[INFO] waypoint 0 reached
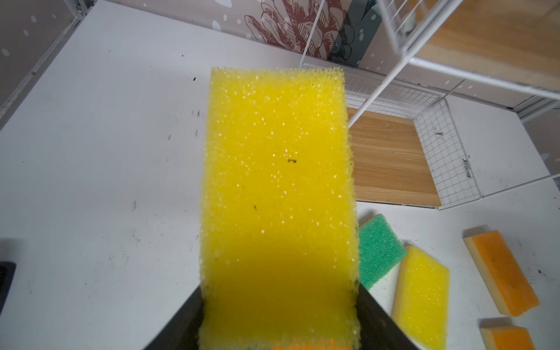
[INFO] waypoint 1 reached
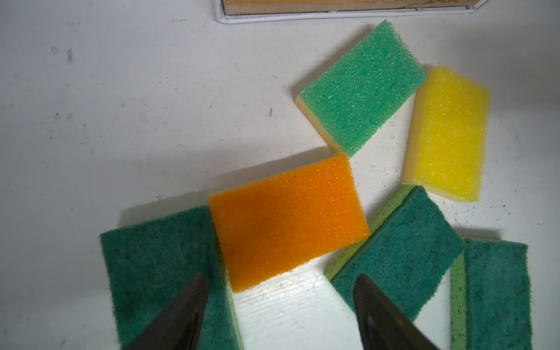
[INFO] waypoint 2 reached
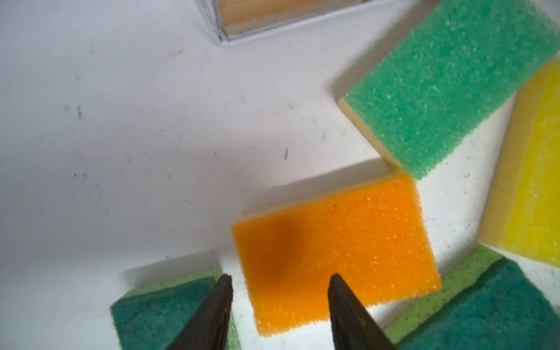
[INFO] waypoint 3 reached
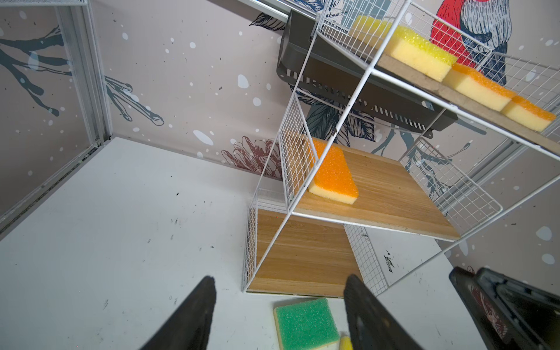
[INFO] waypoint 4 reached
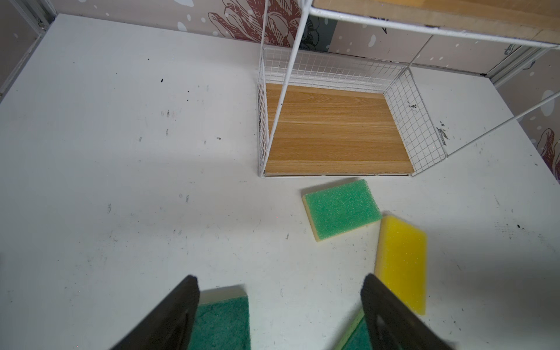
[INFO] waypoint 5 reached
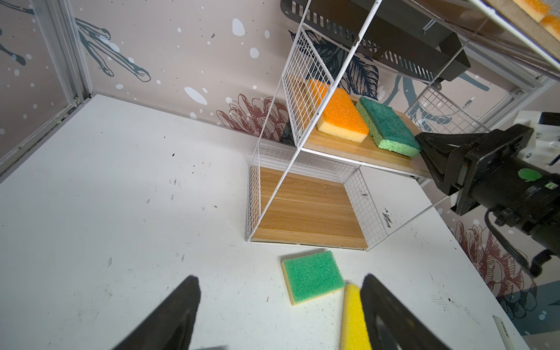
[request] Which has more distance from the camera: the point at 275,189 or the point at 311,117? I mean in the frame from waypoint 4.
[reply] The point at 311,117
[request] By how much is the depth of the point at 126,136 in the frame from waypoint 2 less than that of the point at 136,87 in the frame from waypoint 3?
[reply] 36.7 centimetres
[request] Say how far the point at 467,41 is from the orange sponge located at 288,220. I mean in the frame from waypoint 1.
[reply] 29.2 centimetres
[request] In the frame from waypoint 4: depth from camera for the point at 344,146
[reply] 37.3 centimetres
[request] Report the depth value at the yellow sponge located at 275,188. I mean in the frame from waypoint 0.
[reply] 8.6 centimetres
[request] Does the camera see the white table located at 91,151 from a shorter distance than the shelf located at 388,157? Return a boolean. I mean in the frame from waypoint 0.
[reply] True
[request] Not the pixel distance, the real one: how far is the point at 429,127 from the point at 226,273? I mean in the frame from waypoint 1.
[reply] 21.6 centimetres
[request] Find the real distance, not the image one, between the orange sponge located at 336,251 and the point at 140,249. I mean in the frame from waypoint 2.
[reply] 14.2 centimetres
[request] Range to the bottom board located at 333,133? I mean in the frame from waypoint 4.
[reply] 38.1 centimetres
